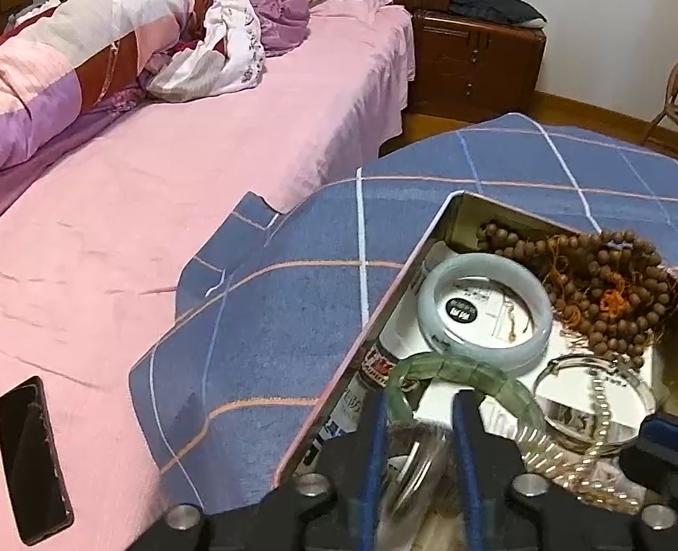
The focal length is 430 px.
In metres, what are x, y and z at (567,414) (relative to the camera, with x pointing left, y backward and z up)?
(-0.109, -0.178, -0.068)

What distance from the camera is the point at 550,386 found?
19.0cm

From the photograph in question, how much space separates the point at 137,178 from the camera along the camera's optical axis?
1.968ft

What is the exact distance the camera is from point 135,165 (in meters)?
0.629

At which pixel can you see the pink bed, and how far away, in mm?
(204, 204), 545 mm

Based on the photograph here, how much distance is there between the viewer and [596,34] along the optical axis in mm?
1530

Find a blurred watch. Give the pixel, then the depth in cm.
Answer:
(415, 467), 15.4 cm

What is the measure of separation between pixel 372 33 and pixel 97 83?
33.80 inches

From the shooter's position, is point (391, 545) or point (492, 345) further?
point (492, 345)

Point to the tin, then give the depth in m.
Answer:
(675, 370), 0.158 m

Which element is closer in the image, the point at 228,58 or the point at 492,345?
the point at 492,345

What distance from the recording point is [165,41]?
0.778 meters

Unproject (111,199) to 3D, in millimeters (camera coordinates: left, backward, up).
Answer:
(342, -563, 112)

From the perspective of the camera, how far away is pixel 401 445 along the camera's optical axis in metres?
0.160

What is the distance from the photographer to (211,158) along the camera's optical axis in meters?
0.628

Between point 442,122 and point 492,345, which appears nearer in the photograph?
point 492,345

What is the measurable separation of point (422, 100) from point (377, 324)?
168.2 cm

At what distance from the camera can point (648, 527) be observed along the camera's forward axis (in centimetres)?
5.1

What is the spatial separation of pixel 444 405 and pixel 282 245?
140 mm

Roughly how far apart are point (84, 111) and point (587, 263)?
85.1 cm
